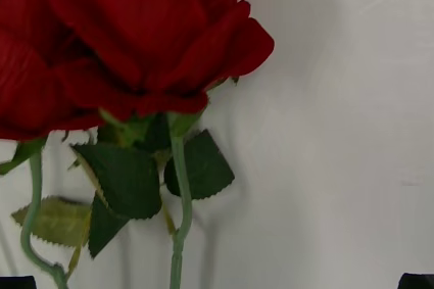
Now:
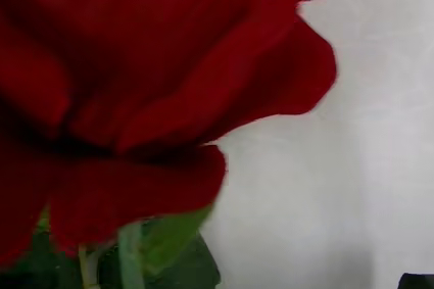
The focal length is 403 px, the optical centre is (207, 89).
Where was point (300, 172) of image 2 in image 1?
[275, 109]
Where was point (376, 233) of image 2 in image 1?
[323, 145]
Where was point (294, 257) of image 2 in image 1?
[276, 160]
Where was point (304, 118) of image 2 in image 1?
[275, 78]
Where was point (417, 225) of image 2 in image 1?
[348, 140]
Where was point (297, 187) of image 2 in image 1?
[274, 118]
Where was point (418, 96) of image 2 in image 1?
[340, 62]
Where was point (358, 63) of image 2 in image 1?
[303, 45]
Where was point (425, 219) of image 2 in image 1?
[353, 136]
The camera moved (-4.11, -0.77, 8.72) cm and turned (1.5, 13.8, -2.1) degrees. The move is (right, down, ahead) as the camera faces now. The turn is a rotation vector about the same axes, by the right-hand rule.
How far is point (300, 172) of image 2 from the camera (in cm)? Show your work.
In image 1: (275, 109)
Lens distortion: small
With the camera's turn undone = (275, 109) rotated by (-1.5, -13.8, 2.1) degrees = (176, 120)
Parallax in x = 176 - 300 = -124 px
Pixels from centre = 176 - 207 = -31 px
Depth = (focal length * move right - pixels from centre * move ahead) / parallax = (403 * (-4.11) - (-31) * 8.72) / (-124) = (-1656.33 - (-270.32)) / (-124) = -1386.01 / (-124) = 11.2 cm
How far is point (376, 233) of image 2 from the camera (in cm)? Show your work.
In image 1: (323, 145)
Lens distortion: small
With the camera's turn undone = (323, 145) rotated by (-1.5, -13.8, 2.1) degrees = (221, 156)
Parallax in x = 221 - 376 = -155 px
Pixels from centre = 221 - 207 = 14 px
Depth = (focal length * move right - pixels from centre * move ahead) / parallax = (403 * (-4.11) - 14 * 8.72) / (-155) = (-1656.33 - 122.08) / (-155) = -1778.41 / (-155) = 11.5 cm
